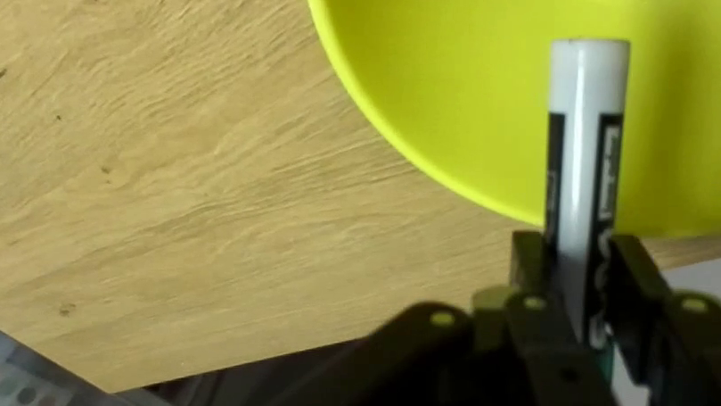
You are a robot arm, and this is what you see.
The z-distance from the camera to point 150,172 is 0.396 meters.
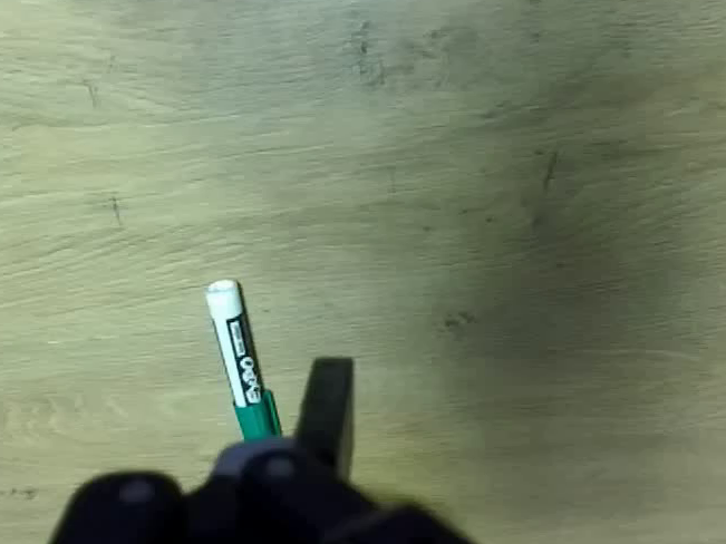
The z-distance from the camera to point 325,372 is 0.146 meters.
